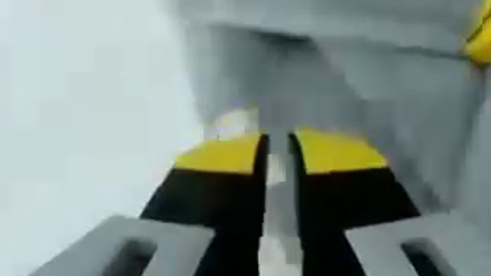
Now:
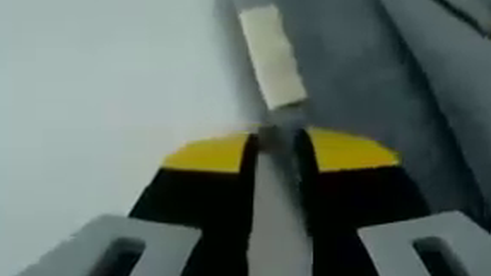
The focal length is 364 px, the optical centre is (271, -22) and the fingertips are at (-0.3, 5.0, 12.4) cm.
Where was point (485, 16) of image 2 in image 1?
[447, 39]
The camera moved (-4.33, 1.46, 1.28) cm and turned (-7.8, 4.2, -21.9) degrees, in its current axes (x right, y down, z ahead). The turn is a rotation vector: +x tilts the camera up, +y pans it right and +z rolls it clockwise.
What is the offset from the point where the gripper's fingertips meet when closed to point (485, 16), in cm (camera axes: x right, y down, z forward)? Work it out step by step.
In image 1: (447, 39)
Lens distortion: too large to triangulate
Depth by eye ≈ 15.6 cm
Right of the camera ≈ 10.5 cm
Down from the camera ≈ 1.8 cm
Offset = (right, down, depth) - fingertips = (10.5, 1.8, 15.6) - (-0.3, 5.0, 12.4) = (10.8, -3.2, 3.2) cm
Would closing now pinch that exact spot? no
